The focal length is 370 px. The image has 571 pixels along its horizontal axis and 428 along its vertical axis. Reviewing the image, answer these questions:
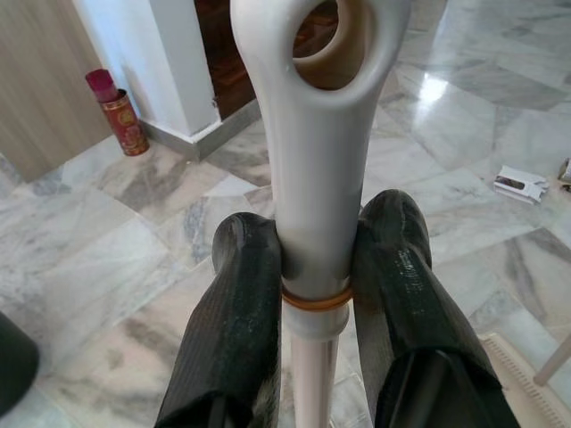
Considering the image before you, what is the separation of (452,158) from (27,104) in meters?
1.462

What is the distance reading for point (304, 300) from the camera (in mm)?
99

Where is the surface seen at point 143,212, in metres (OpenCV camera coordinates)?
(-0.475, -0.002, 1.185)

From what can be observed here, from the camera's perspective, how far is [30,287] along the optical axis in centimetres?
102.3

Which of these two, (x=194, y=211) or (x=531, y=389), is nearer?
(x=531, y=389)

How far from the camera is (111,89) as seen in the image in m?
1.220

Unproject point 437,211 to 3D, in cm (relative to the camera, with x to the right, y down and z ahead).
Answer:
(45.7, -0.4, 110.3)

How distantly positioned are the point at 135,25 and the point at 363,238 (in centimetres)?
120.7

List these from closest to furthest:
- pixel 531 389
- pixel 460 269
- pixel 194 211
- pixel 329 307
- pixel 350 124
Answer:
pixel 350 124 → pixel 329 307 → pixel 531 389 → pixel 460 269 → pixel 194 211

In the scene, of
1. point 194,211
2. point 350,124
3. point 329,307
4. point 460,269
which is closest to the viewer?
point 350,124

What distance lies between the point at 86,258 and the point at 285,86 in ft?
3.909

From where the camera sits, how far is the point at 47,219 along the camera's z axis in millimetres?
1195

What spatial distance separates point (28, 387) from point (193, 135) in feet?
2.806

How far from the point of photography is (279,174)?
77mm

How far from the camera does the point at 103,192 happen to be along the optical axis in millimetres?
1265

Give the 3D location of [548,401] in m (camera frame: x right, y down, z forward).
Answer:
(0.545, 0.395, 0.755)

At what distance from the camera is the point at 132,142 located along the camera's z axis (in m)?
1.345

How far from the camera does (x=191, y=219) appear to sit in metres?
1.147

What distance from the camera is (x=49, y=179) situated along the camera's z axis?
133.0cm

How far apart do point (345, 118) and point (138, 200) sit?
1.269 m

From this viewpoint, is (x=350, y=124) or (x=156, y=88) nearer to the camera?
(x=350, y=124)

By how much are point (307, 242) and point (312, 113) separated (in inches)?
1.25
